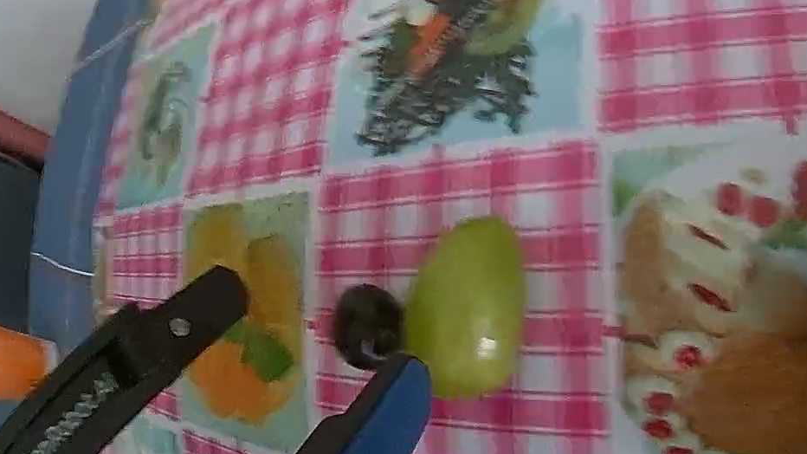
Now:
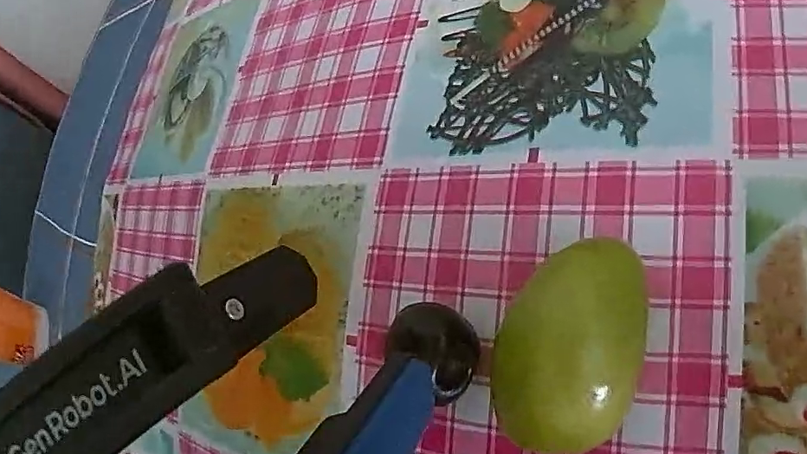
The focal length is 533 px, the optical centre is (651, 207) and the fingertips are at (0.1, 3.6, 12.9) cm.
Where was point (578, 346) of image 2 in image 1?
[468, 309]
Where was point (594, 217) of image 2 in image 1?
[488, 199]
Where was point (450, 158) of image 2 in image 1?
[374, 160]
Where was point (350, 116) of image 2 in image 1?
[294, 132]
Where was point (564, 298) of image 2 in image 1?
[456, 270]
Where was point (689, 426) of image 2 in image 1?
[574, 373]
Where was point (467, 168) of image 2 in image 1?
[387, 167]
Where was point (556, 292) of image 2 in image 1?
[450, 265]
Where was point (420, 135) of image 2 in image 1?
[350, 143]
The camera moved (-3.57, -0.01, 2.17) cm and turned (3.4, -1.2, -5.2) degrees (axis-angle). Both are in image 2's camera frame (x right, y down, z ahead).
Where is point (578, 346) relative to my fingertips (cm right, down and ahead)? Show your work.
Match in image 1: (468, 309)
Lens distortion: too large to triangulate
Depth ≈ 11.6 cm
Right of the camera = (x − centre x) × depth / focal length = (578 − 651) × 11.6 / 533 = -1.6 cm
Down from the camera = (y − centre y) × depth / focal length = (346 − 207) × 11.6 / 533 = 3.0 cm
Offset = (right, down, depth) − fingertips = (-1.6, 3.0, 11.6) − (0.1, 3.6, 12.9) = (-1.7, -0.6, -1.3) cm
Between the fingers? yes
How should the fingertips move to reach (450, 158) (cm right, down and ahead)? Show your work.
Match in image 1: (374, 160)
Lens distortion: too large to triangulate
Depth ≈ 17.2 cm
Right of the camera ≈ -6.8 cm
Down from the camera ≈ -1.6 cm
Offset = (right, down, depth) − fingertips = (-6.8, -1.6, 17.2) − (0.1, 3.6, 12.9) = (-6.9, -5.2, 4.3) cm
Between the fingers? no
